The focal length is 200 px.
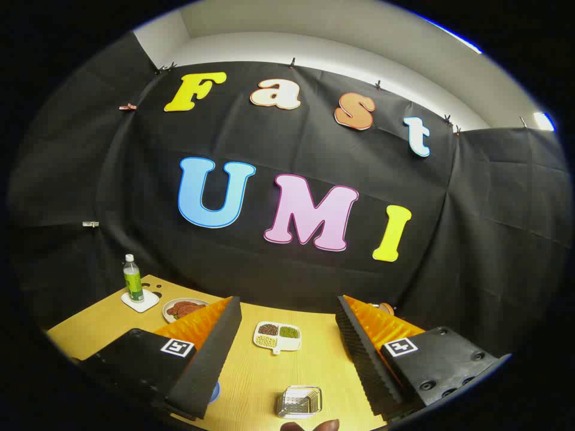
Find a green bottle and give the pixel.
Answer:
(132, 278)

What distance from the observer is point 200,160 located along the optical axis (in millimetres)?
753

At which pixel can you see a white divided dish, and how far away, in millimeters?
(277,336), 534 millimeters

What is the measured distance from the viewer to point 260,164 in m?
0.76

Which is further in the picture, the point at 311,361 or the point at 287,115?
the point at 287,115

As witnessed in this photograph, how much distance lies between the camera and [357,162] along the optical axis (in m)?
0.78

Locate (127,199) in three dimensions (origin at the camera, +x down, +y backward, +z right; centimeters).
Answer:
(-10.9, -76.0, -82.9)

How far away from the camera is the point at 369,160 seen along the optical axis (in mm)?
780

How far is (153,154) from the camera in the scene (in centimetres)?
74.4

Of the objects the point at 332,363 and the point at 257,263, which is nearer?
the point at 332,363

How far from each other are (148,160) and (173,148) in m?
0.16

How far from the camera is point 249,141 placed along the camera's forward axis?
0.75m

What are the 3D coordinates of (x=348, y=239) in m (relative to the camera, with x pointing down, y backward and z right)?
(0.118, -0.805, 0.262)

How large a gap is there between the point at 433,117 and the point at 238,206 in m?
1.23

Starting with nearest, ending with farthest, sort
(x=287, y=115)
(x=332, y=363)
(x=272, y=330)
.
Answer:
(x=332, y=363)
(x=272, y=330)
(x=287, y=115)

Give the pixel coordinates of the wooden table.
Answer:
(258, 377)

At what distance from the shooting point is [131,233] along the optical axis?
0.78m

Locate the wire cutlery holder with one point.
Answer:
(299, 401)

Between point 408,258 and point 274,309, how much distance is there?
705 millimetres

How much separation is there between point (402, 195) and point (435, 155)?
37.9 centimetres

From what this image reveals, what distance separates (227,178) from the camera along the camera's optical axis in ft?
2.51
